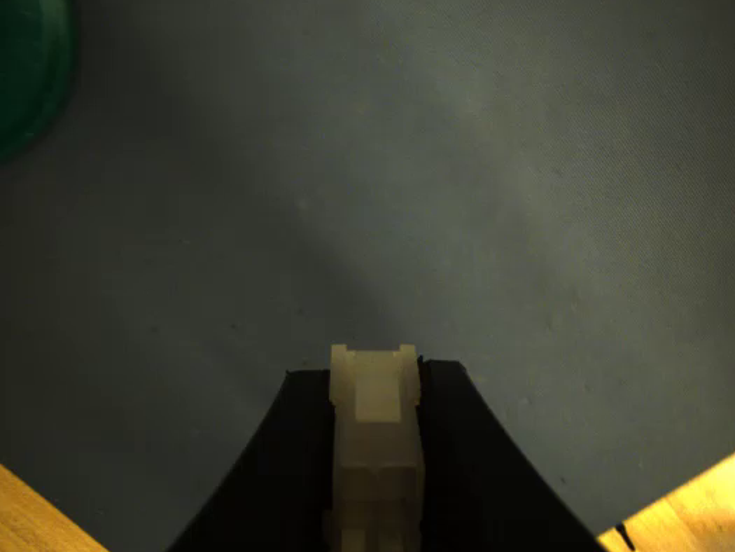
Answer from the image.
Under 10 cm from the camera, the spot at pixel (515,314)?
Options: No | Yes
No
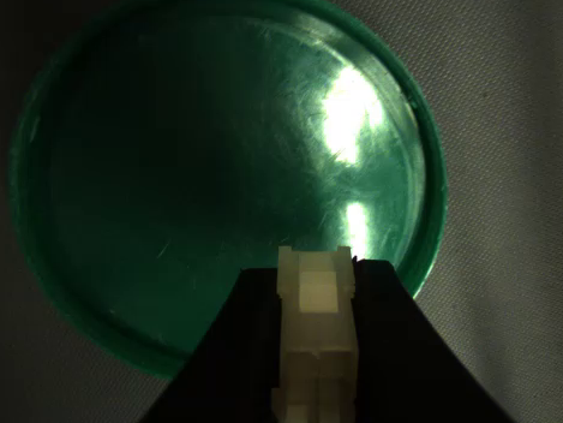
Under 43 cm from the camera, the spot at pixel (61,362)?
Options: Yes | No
Yes
